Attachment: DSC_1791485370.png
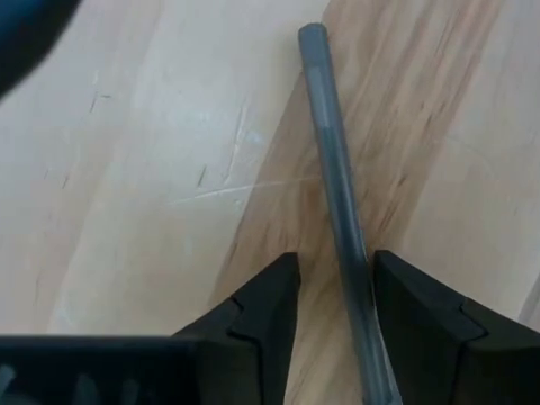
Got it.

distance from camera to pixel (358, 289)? Approximately 96 mm.
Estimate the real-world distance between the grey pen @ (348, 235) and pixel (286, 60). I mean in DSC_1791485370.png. Approximately 48 mm.
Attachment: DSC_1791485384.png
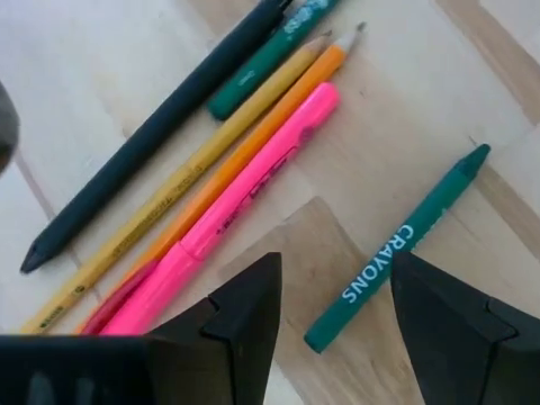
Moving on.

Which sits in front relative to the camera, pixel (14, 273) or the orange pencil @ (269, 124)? The orange pencil @ (269, 124).
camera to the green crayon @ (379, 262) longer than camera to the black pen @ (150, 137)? No.
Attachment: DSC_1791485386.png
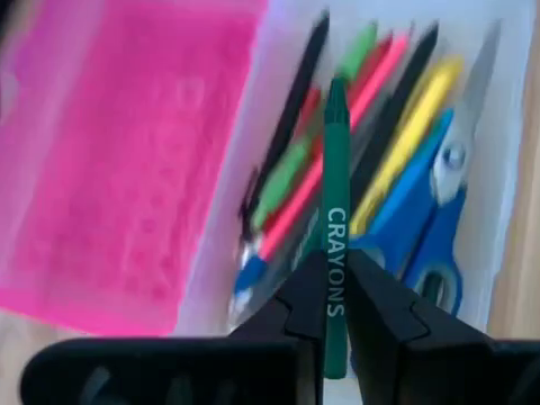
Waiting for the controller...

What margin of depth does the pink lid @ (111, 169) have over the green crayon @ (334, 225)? Approximately 137 mm.
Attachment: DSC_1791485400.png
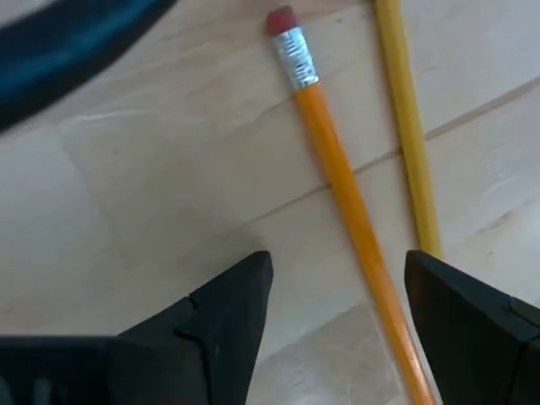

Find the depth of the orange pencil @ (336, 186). Approximately 100 mm.
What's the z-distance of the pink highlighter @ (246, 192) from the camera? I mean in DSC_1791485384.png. Approximately 129 mm.
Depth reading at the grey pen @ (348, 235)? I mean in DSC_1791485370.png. Approximately 94 mm.
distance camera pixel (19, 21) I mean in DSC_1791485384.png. Approximately 169 mm.
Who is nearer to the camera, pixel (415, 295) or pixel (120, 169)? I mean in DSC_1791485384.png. Pixel (415, 295).
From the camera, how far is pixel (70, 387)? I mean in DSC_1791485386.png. Approximately 37 mm.
